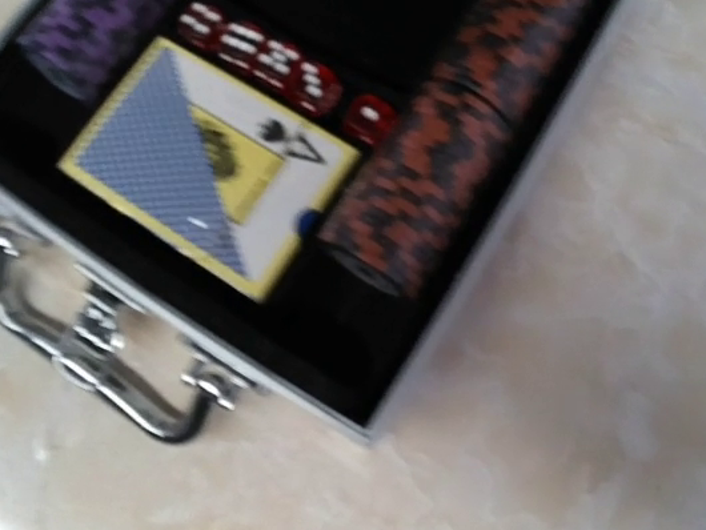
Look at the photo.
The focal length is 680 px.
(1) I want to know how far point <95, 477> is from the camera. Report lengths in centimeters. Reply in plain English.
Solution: Depth: 24 cm.
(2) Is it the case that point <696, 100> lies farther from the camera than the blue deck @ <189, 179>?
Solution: Yes
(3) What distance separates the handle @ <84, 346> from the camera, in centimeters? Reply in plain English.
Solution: Maybe 23 cm.
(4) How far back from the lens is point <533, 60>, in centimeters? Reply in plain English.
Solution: 23 cm or so.
